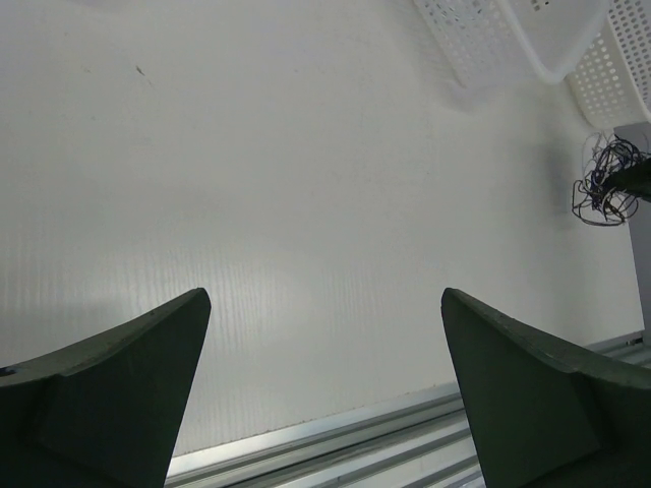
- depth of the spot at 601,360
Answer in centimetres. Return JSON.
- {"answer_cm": 7.8}
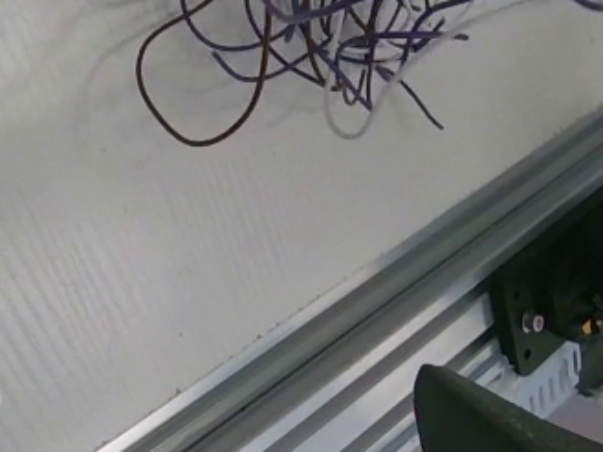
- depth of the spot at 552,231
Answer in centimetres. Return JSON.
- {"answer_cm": 44.4}
